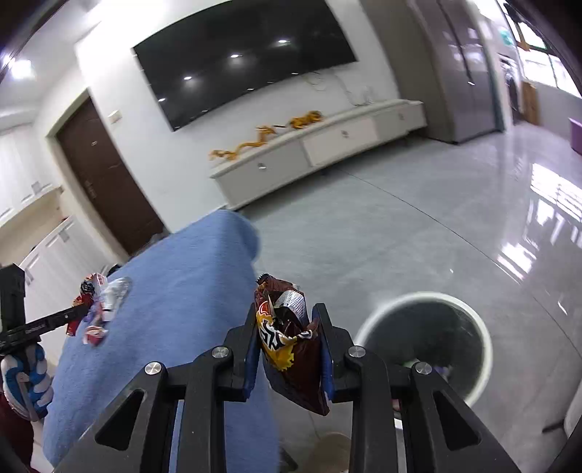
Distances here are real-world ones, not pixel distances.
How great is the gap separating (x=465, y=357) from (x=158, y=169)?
6.564 feet

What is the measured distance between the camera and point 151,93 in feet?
3.688

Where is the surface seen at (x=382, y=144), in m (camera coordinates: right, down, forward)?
(0.895, -1.023, 1.795)

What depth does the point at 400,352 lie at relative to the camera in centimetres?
42.5

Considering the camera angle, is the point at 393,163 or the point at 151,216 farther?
the point at 151,216

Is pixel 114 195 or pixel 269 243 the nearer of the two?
pixel 269 243

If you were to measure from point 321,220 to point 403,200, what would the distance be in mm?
467

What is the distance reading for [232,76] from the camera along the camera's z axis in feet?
3.888

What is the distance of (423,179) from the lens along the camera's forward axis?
1139mm

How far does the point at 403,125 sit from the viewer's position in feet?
4.752

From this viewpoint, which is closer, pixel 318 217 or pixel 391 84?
pixel 318 217

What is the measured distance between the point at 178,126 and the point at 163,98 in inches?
10.48

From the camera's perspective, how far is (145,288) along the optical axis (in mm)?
360

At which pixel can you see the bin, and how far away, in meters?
(426,342), 0.407 meters

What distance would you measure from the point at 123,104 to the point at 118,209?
1341 millimetres

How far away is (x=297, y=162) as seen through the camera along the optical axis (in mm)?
1455

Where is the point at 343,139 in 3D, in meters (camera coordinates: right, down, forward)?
(0.402, -0.823, 1.432)

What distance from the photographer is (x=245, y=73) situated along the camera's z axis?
3.925 feet
